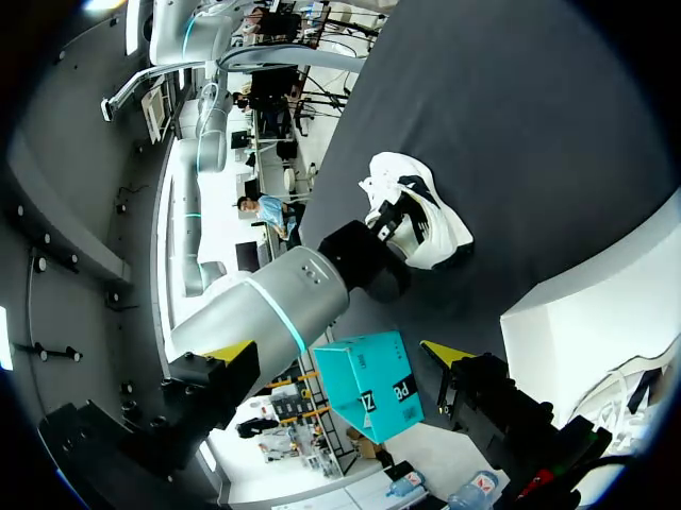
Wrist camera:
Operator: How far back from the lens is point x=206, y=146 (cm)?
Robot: 53.3
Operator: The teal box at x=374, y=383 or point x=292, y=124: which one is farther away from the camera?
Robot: point x=292, y=124
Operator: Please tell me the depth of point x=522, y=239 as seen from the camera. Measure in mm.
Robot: 241
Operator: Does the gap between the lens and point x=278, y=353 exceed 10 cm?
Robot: Yes
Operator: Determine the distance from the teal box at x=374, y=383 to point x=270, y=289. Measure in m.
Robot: 0.429
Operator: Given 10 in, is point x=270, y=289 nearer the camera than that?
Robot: Yes
